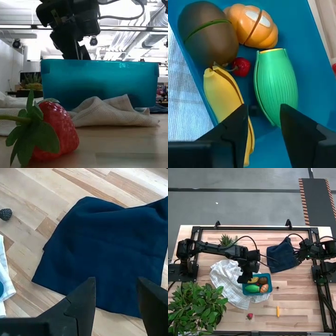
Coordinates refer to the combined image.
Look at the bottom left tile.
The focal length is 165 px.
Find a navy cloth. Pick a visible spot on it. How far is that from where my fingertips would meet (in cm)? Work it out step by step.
Where the fingertips would meet: at (118, 283), depth ≈ 10.9 cm
Navy cloth: at (107, 247), depth ≈ 30.8 cm
Ahead = object depth - fingertip depth = 30.8 - 10.9 = 19.9 cm
Right of the fingertips ≈ -0.2 cm
Down from the fingertips ≈ -3.3 cm
Distance = √(ahead² + right² + down²) = √(19.9² + (-0.2)² + (-3.3)²) = 20.2 cm
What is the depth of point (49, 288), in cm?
30.6
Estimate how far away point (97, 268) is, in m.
0.304
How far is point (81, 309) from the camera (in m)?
0.065
